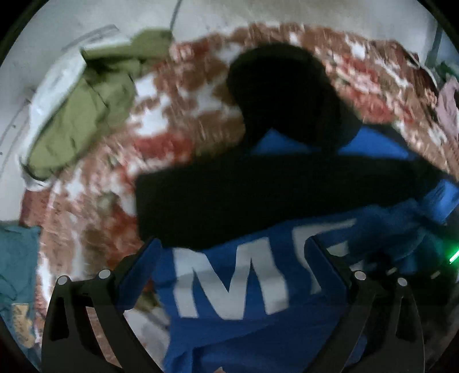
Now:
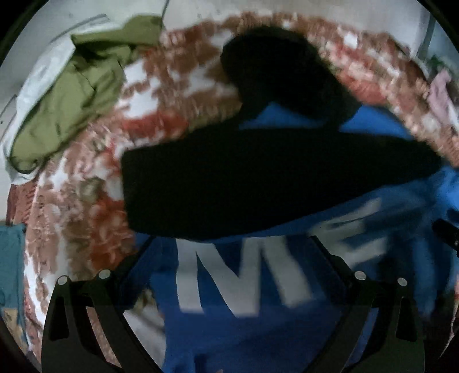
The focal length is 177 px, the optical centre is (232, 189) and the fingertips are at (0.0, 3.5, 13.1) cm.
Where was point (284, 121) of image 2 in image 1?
[283, 148]
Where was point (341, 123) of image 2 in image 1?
[340, 146]
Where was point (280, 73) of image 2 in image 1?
[282, 96]
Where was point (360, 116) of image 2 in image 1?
[360, 137]
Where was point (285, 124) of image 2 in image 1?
[284, 151]
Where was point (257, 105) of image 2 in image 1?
[259, 130]
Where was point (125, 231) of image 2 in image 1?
[139, 243]
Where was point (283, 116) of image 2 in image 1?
[282, 143]
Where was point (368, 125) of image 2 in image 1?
[367, 148]
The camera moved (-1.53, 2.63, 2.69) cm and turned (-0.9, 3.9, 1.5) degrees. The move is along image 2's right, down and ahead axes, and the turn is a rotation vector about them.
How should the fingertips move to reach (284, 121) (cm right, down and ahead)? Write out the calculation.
In image 1: (283, 148)
Lens distortion: too large to triangulate
Estimated depth: about 20.1 cm
Right of the camera: about 6.4 cm
Down from the camera: about -8.4 cm
Offset = (right, down, depth) - fingertips = (6.4, -8.4, 20.1) - (0.0, 3.5, 13.1) = (6.4, -11.9, 7.0) cm
Is that point where the fingertips would close? no
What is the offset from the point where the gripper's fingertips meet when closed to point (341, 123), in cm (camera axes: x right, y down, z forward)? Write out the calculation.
In image 1: (340, 146)
Lens distortion: too large to triangulate
Estimated depth: about 20.0 cm
Right of the camera: about 15.2 cm
Down from the camera: about -9.1 cm
Offset = (right, down, depth) - fingertips = (15.2, -9.1, 20.0) - (0.0, 3.5, 13.1) = (15.2, -12.6, 6.9) cm
Is that point where the fingertips would close? no
